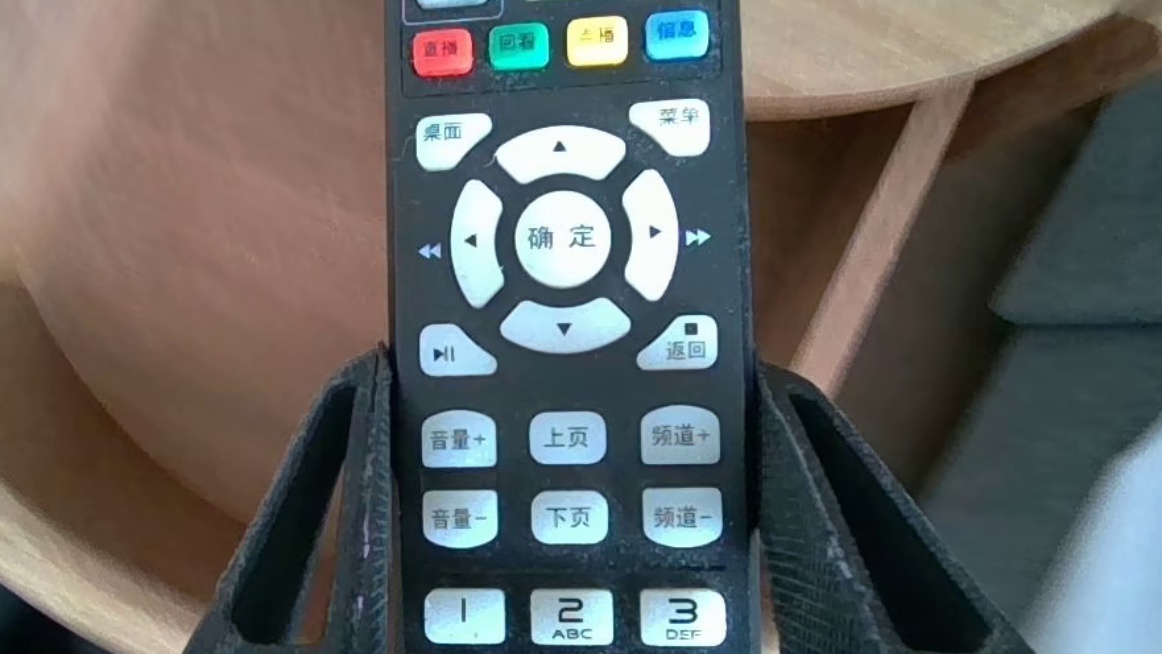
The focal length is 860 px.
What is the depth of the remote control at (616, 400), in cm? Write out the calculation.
Actual size ≈ 4.5 cm
Opposite edges: (395, 404), (750, 399)
Apparent size = √((750 - 395)² + (404 - 399)²) = 355 px
Distance = focal length × actual size / apparent size = 860 × 4.5 / 355 = 10.9 cm
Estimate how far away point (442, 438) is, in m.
0.112
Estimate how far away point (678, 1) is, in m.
0.110
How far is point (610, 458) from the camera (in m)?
0.109
